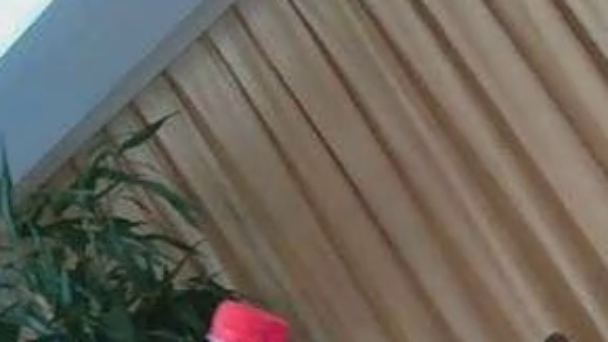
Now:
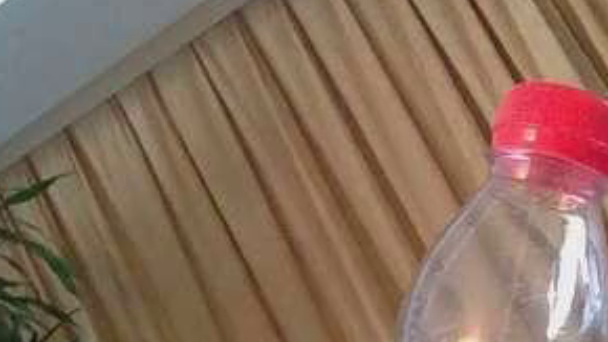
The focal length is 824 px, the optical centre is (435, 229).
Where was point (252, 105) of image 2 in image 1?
[337, 25]
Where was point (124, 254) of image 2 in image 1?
[234, 185]
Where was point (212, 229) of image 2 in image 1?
[314, 152]
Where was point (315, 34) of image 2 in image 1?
out of view
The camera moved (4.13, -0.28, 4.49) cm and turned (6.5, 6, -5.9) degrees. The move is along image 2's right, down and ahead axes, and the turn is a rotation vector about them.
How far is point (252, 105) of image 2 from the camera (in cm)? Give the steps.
Match in image 1: (337, 25)
Lens distortion: small
Corrected for the turn = (337, 25) rotated by (-6.5, -6, 5.9) degrees = (268, 106)
Parallax in x = 268 - 252 = 16 px
Pixels from centre = 268 - 435 = -167 px
Depth = (focal length * move right - pixels from centre * move ahead) / parallax = (824 * 4.13 - (-167) * 4.49) / 16 = (3403.12 - (-749.83)) / 16 = 4152.95 / 16 = 259.6 cm
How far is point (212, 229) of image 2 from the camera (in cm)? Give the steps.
Match in image 1: (314, 152)
Lens distortion: small
Corrected for the turn = (314, 152) rotated by (-6.5, -6, 5.9) degrees = (229, 228)
Parallax in x = 229 - 212 = 17 px
Pixels from centre = 229 - 435 = -206 px
Depth = (focal length * move right - pixels from centre * move ahead) / parallax = (824 * 4.13 - (-206) * 4.49) / 17 = (3403.12 - (-924.94)) / 17 = 4328.06 / 17 = 254.6 cm
